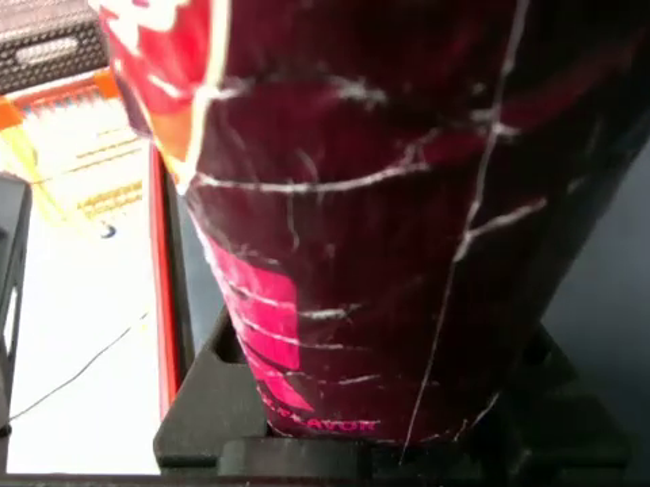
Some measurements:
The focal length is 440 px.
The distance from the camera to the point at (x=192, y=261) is 241 millimeters.
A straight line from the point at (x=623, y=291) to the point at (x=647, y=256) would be 30 millimeters long.
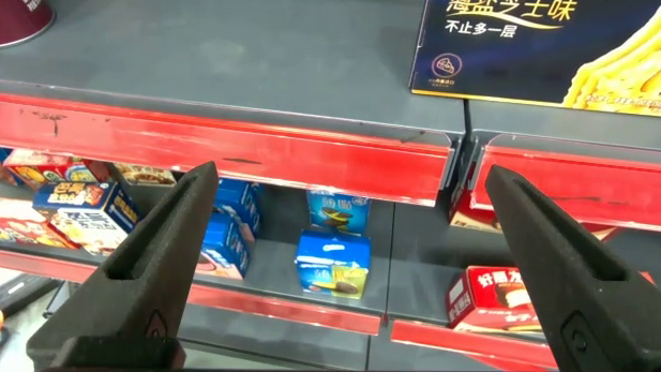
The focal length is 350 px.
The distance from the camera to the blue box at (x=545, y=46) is 183 millimeters.
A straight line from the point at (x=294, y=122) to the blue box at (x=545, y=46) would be 144 millimeters long.
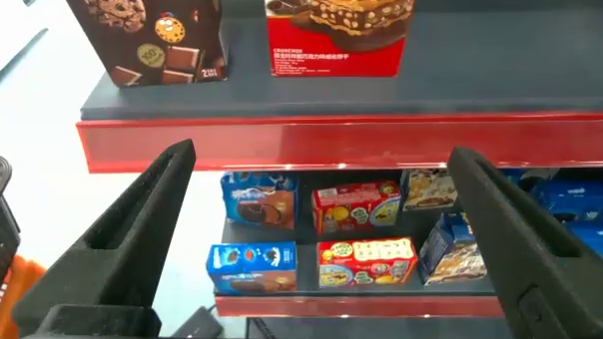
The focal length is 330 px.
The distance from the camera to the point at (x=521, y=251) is 85 millimeters.
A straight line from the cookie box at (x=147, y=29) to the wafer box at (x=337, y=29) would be 131 millimeters long.
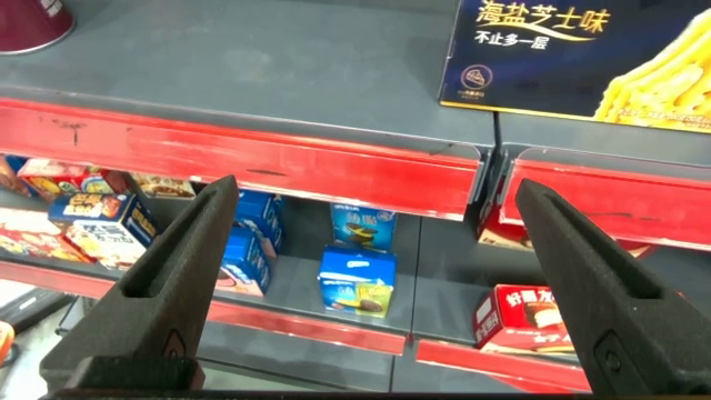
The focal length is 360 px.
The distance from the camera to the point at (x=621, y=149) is 202 millimeters.
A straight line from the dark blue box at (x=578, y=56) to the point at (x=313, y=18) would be 190 millimeters long.
